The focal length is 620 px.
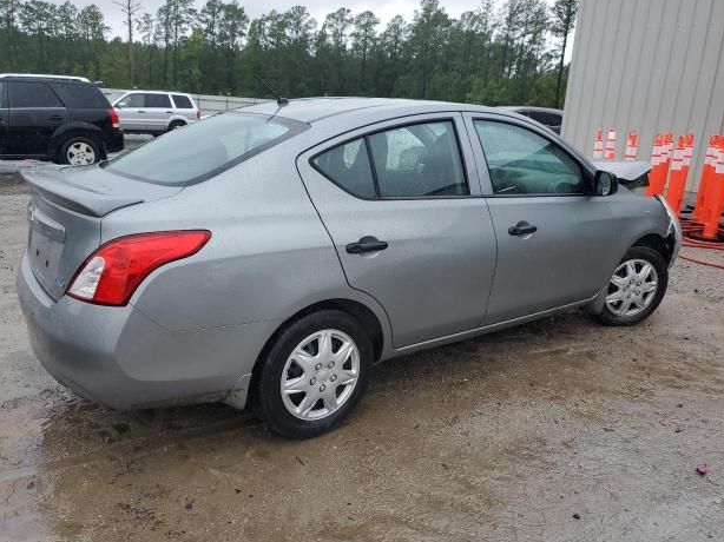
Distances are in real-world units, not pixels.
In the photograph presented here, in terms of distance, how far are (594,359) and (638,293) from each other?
82 centimetres

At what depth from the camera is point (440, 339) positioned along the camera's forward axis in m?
3.45

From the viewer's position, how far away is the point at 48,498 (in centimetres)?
254

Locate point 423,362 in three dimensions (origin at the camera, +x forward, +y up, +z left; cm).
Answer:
(398, -58, -40)

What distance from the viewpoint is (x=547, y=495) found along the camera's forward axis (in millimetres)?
2688

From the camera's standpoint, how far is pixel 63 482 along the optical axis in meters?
2.65

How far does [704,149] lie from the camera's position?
10768 mm

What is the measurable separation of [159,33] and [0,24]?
17189mm

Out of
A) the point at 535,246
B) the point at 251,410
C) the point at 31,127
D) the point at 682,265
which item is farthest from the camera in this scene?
the point at 31,127

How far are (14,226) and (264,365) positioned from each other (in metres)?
5.75

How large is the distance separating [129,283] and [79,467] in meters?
0.98

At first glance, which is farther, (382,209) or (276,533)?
(382,209)

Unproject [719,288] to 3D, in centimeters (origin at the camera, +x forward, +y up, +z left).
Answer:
(585, -16, -335)

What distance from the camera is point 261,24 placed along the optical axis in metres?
78.3

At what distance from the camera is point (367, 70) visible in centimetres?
7543

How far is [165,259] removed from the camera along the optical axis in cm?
241

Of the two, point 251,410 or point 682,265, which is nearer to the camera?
point 251,410

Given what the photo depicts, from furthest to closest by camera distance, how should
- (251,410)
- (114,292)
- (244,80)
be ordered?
1. (244,80)
2. (251,410)
3. (114,292)

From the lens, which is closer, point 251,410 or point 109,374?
point 109,374

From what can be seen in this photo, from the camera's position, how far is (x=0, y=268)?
5.53 metres

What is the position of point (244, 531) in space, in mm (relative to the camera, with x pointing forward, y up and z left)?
(2403, -1009, 453)

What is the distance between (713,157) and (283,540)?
7442 mm

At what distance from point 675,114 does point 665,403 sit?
9.19m
